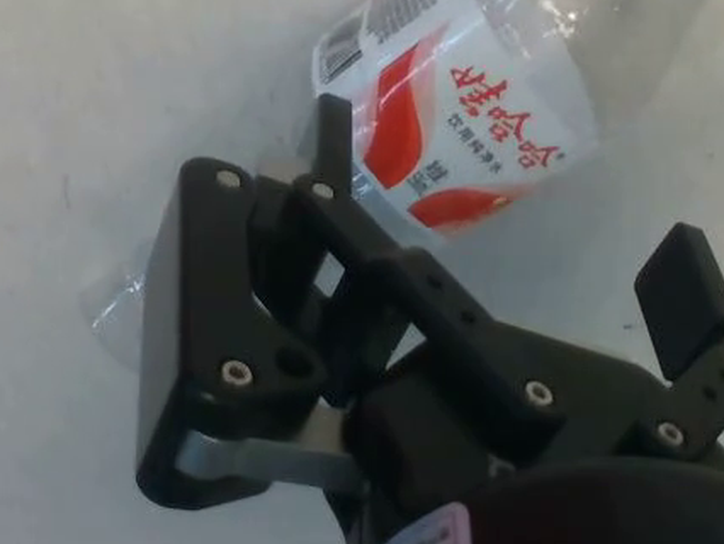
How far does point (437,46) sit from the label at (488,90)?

0.6 in

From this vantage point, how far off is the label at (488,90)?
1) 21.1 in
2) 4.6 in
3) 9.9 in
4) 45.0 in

3)

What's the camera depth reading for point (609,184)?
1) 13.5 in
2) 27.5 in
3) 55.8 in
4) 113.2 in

1)

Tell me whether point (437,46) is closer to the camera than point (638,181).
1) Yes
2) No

1)

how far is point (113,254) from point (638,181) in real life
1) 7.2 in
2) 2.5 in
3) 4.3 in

1)

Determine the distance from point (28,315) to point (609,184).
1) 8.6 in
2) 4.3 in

1)

